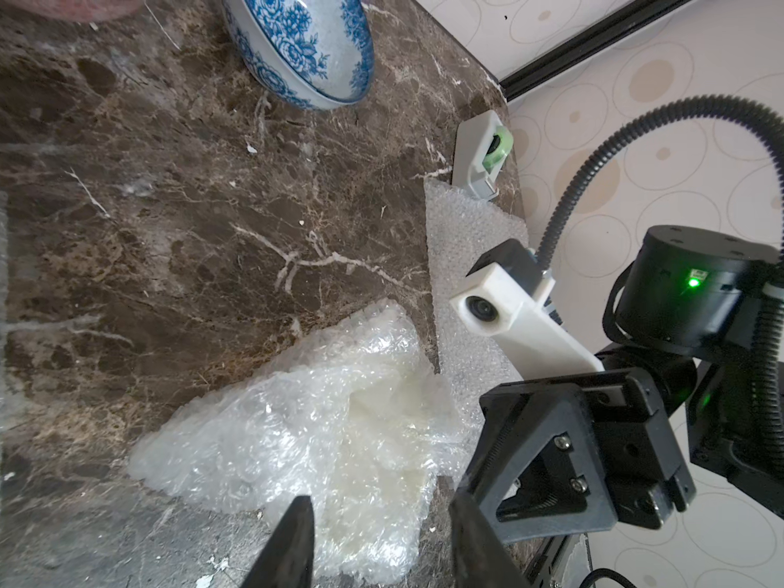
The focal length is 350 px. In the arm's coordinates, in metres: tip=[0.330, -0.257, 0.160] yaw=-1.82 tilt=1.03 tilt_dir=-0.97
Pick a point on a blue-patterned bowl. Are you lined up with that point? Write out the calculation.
Blue-patterned bowl: at (301, 49)
Where the gripper would land if it went straight down: (251, 479)
Offset right in the picture ≈ 0.050 m
Offset up in the picture ≈ 0.280 m
Picture right, in the arm's axes = (cos(yaw), sin(yaw)) = (cos(-1.82), sin(-1.82)) = (-0.247, -0.969)
Picture up, in the arm's axes = (-sin(yaw), cos(yaw)) = (0.969, -0.247)
Move = offset right · picture right + offset up · picture up = 0.050 · (-0.247, -0.969) + 0.280 · (0.969, -0.247) = (0.259, -0.118) m
Goal = tip + move = (0.330, -0.257) + (0.259, -0.118) = (0.589, -0.375) m
Distance to move = √(0.259² + (-0.118)²) = 0.285 m
Lined up (within 0.02 m)? 0.285 ≥ 0.02, so no
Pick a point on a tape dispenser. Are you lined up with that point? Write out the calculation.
Tape dispenser: at (482, 158)
Where the gripper would land if it went straight down: (251, 479)
Offset right in the picture ≈ 0.307 m
Offset up in the picture ≈ 0.312 m
Picture right, in the arm's axes = (cos(yaw), sin(yaw)) = (cos(-1.82), sin(-1.82)) = (-0.247, -0.969)
Picture up, in the arm's axes = (-sin(yaw), cos(yaw)) = (0.969, -0.247)
Move = offset right · picture right + offset up · picture up = 0.307 · (-0.247, -0.969) + 0.312 · (0.969, -0.247) = (0.226, -0.375) m
Goal = tip + move = (0.330, -0.257) + (0.226, -0.375) = (0.556, -0.632) m
Distance to move = √(0.226² + (-0.375)²) = 0.438 m
Lined up (within 0.02 m)? 0.438 ≥ 0.02, so no
